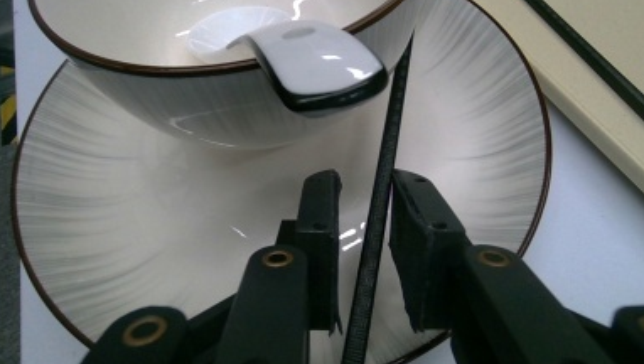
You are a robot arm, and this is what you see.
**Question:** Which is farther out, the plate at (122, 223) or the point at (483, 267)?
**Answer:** It would be the plate at (122, 223).

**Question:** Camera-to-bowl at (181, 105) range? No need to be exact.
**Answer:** That's 9 cm.

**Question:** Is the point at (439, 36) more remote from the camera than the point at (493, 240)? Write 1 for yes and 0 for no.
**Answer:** 1

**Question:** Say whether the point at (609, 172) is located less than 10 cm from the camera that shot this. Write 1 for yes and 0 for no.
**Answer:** 0

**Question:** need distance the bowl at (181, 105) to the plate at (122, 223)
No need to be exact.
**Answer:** Estimated: 7 cm.

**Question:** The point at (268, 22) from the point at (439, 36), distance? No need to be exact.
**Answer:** The distance is about 7 cm.

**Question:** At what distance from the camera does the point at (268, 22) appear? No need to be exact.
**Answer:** 15 cm, roughly.

